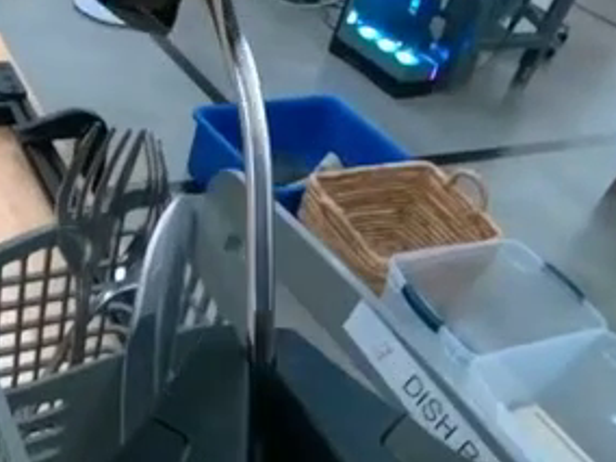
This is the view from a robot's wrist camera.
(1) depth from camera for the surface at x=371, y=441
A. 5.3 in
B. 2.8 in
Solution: B
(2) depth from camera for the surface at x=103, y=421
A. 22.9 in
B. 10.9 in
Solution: B
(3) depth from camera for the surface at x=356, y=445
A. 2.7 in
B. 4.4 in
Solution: A
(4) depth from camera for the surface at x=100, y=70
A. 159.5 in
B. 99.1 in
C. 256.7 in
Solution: B
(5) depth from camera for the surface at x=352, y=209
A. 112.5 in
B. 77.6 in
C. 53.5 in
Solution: B
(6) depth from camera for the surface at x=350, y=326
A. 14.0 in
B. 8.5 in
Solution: B
